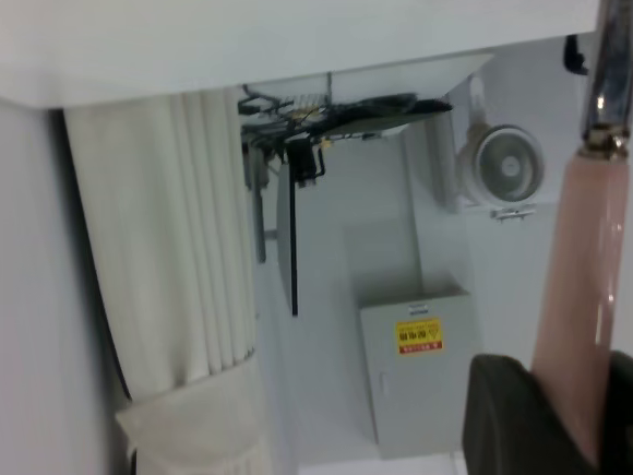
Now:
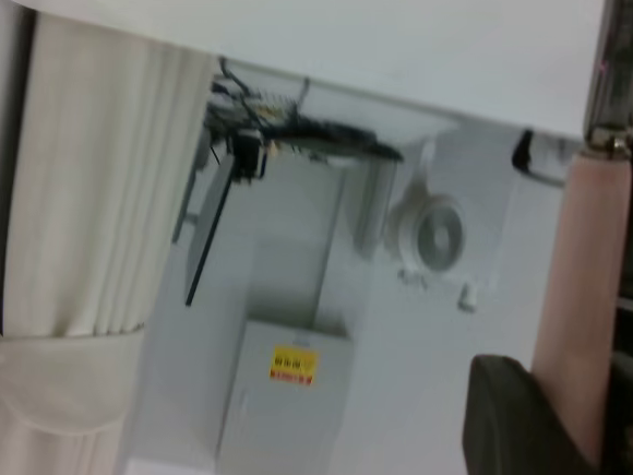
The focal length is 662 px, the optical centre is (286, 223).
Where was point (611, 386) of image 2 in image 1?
on the gripper
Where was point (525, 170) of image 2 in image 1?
[581, 71]
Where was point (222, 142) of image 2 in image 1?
[274, 155]
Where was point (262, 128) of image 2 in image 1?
[306, 128]
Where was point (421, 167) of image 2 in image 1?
[475, 105]
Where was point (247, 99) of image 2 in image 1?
[280, 109]
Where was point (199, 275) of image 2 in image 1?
[295, 285]
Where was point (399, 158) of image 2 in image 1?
[447, 107]
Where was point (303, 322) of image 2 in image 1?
[414, 292]
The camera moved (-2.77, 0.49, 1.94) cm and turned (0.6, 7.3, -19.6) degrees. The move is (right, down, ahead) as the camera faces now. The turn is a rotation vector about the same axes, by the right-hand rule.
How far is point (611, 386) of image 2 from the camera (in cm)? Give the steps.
Match in image 1: it moves with the camera, so can't triangulate
Depth by eye ≈ 11.4 cm
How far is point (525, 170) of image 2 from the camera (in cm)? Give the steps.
Match in image 1: (581, 71)
Lens distortion: small
With the camera's turn undone = (581, 71) rotated by (-0.6, -7.3, 19.6) degrees = (516, 174)
Shift in x = 516 − 525 = -9 px, too small to triangulate
Depth by eye ≈ 242.7 cm
